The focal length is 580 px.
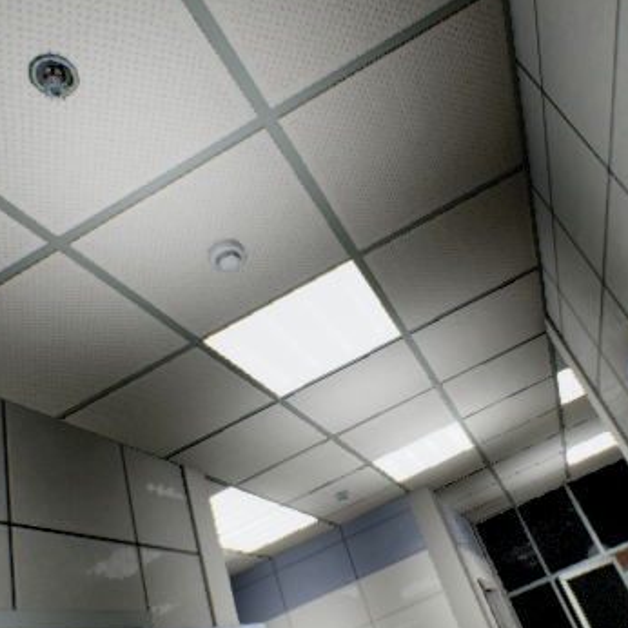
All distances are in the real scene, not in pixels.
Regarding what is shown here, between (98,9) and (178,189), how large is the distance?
0.72 meters

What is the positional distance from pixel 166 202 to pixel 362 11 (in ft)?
3.44

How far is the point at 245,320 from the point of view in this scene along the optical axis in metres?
3.27

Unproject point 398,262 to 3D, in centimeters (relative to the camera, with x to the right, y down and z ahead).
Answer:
(49, -28, 327)

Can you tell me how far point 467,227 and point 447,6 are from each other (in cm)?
126

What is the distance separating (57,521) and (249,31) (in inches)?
100

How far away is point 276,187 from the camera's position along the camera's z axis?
2.60 metres

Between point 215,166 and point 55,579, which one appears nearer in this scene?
point 215,166

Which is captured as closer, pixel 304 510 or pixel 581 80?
pixel 581 80

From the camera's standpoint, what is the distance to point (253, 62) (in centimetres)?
213

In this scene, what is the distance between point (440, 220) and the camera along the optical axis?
10.1 feet

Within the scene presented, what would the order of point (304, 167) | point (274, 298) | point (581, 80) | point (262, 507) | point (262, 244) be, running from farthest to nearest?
point (262, 507)
point (274, 298)
point (262, 244)
point (304, 167)
point (581, 80)

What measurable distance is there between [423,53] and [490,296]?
196cm

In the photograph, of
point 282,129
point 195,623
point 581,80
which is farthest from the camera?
point 195,623

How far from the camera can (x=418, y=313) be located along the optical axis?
3752mm

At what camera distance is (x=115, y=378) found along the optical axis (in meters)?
3.33

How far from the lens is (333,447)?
508 centimetres

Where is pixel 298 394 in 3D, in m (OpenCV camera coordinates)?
(-0.10, 0.59, 4.13)

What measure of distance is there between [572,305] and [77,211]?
276 centimetres

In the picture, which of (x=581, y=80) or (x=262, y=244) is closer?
(x=581, y=80)

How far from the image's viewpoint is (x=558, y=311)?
12.9 feet

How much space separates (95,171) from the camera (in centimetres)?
229

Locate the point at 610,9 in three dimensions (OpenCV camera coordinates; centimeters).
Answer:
(80, -81, 157)
